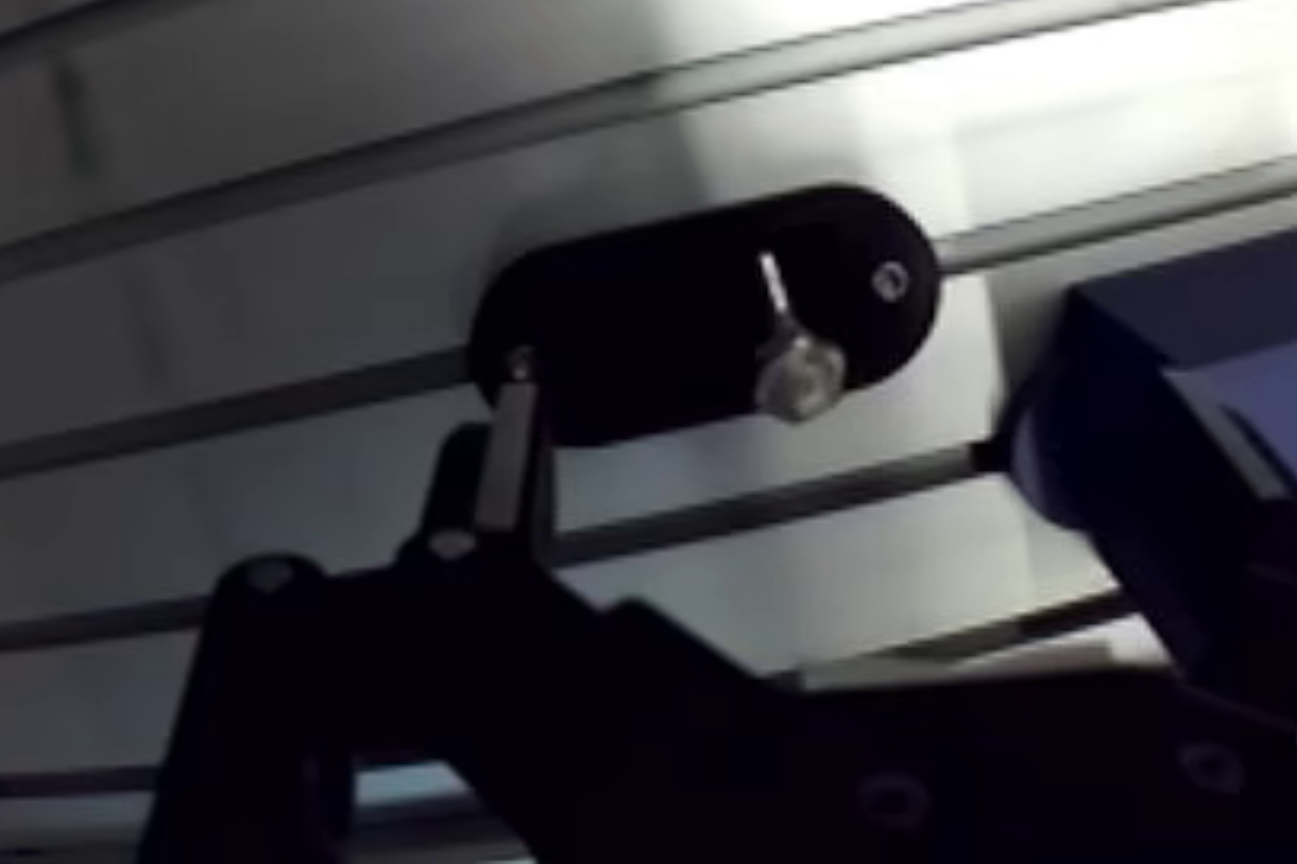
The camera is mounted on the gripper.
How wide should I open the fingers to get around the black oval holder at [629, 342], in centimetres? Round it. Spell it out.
five centimetres
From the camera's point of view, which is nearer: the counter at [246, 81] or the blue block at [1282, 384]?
the blue block
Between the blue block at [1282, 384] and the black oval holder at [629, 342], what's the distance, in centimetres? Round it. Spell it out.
thirteen centimetres
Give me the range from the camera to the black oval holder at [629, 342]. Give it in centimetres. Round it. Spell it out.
twenty-six centimetres
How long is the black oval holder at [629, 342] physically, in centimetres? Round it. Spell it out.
ten centimetres
